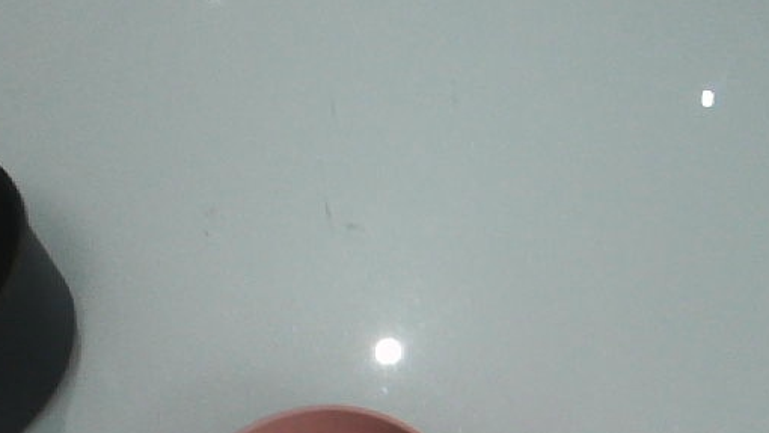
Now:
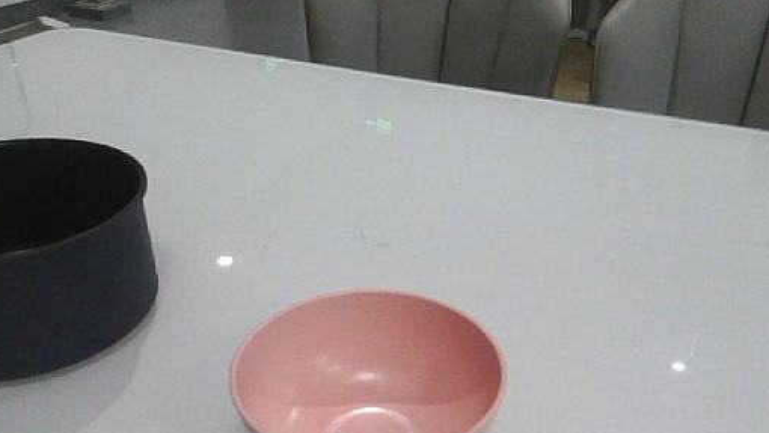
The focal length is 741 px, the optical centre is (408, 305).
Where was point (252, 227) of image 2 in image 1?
[189, 197]
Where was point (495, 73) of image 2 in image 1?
out of view
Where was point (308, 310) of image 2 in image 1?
out of view
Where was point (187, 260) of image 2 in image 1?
[111, 264]
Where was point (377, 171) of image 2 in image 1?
[346, 82]
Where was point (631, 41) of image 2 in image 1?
out of view
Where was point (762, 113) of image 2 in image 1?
out of view
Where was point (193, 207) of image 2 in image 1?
[115, 162]
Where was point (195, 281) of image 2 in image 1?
[121, 302]
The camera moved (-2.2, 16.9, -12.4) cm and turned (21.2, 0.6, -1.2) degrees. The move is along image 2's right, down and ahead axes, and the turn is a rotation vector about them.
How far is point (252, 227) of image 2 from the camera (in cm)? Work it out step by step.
In image 1: (189, 197)
Lens distortion: small
Corrected for the turn = (189, 197) rotated by (-21.2, -0.6, 1.2) degrees = (177, 470)
Disparity in y = 470 − 227 = 243 px
Pixels from centre = 470 − 305 = 165 px
Depth = (focal length × move down − pixels from centre × move ahead) ÷ disparity = (741 × 16.9 − 165 × (-12.4)) ÷ 243 = (12522.9 − (-2046)) ÷ 243 = 14568.9 ÷ 243 = 60.0 cm
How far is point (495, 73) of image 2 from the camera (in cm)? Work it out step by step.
In image 1: out of view, so can't triangulate
Depth ≈ 129.8 cm
